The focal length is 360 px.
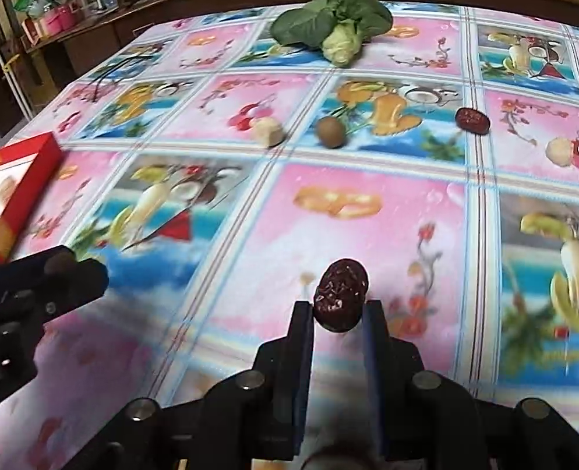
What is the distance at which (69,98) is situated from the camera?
0.445 m

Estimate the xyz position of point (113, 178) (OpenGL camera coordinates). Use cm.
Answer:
(-15.3, 4.7, -28.1)

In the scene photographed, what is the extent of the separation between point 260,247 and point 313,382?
84mm

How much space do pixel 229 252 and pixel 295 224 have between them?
4.2 cm

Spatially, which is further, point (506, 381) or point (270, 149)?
point (270, 149)

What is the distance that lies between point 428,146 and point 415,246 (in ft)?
0.303

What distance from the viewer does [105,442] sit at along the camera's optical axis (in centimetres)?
5.4

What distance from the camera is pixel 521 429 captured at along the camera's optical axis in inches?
2.01

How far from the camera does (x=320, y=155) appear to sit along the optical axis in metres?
0.248

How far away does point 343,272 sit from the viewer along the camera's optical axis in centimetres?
12.5

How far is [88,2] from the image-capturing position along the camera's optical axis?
1298 mm

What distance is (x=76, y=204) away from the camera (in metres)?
0.270

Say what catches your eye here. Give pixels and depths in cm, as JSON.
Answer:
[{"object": "wrinkled dark red date", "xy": [339, 286], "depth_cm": 12.0}]

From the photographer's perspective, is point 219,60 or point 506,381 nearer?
point 506,381

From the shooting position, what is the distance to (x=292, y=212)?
217 mm

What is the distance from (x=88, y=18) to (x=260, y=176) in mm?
1772

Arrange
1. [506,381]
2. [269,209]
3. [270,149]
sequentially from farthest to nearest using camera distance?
[270,149]
[269,209]
[506,381]

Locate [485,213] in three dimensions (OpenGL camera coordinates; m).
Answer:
(0.115, 0.012, -0.190)
